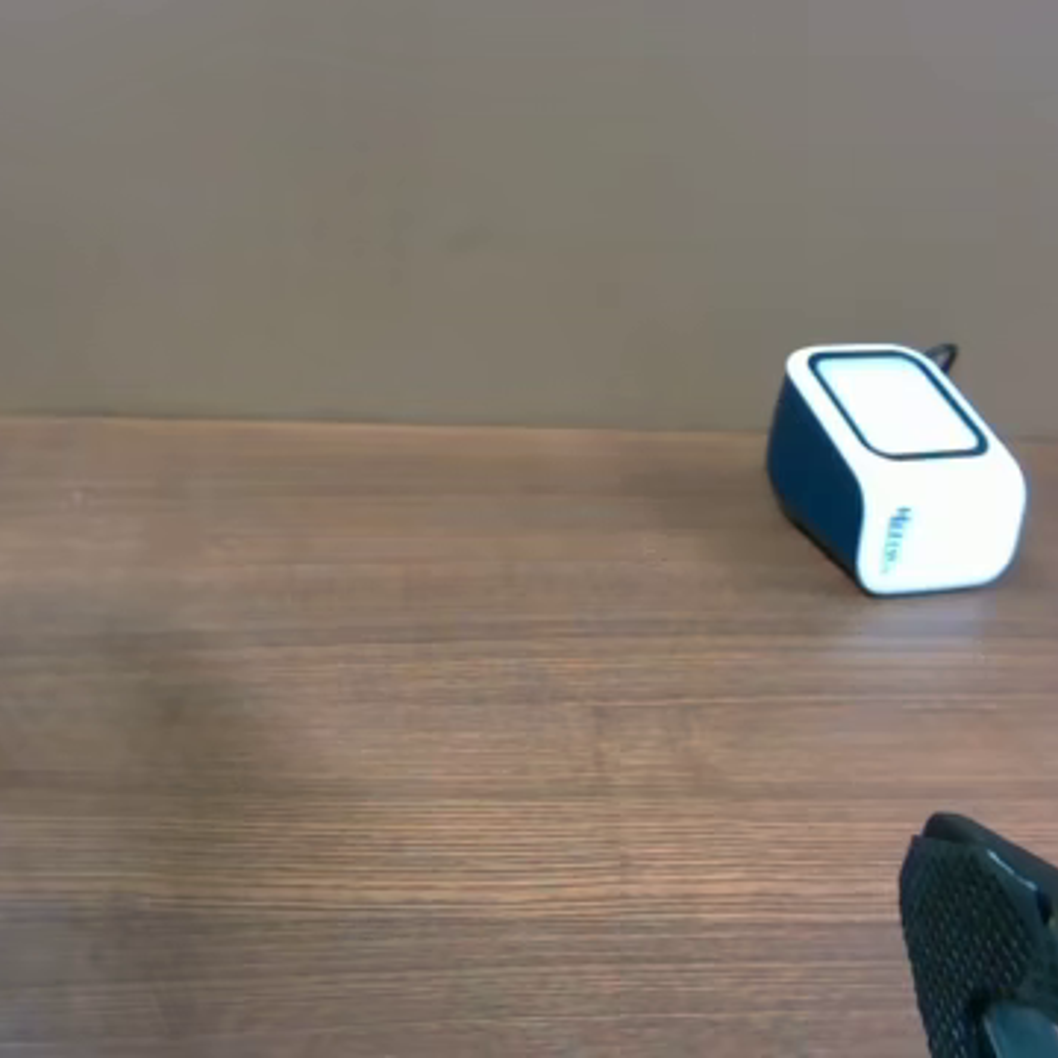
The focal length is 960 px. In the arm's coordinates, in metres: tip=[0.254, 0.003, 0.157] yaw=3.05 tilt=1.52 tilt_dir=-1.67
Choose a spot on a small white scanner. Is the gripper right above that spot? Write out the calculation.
Small white scanner: pixel (897, 483)
Where the gripper would land: below the image
Error right in the image ≈ 0.224 m
Error up in the image ≈ 0.333 m
Image right, in the arm's axes = (cos(yaw), sin(yaw)) = (cos(3.05), sin(3.05)) = (-0.996, 0.091)
Image up, in the arm's axes = (-sin(yaw), cos(yaw)) = (-0.091, -0.996)
Move = error right * image right + error up * image up = 0.224 * (-0.996, 0.091) + 0.333 * (-0.091, -0.996) = (-0.253, -0.311) m
Target = tip + move = (0.254, 0.003) + (-0.253, -0.311) = (0.001, -0.308) m
Distance to move = sqrt((-0.253)^2 + (-0.311)^2) = 0.401 m
Lined up (within 0.02 m)? 0.401 >= 0.02, so no
